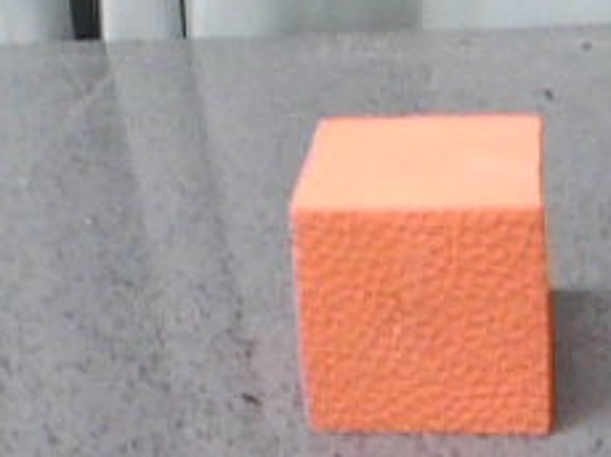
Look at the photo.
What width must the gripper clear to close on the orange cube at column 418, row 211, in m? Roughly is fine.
From the image, the width of the orange cube at column 418, row 211 is estimated at 0.06 m.
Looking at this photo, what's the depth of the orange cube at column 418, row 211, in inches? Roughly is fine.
In camera coordinates, the orange cube at column 418, row 211 has a depth of 12 in.
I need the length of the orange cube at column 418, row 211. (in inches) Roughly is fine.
A ruler laid along the orange cube at column 418, row 211 would read about 3 in.
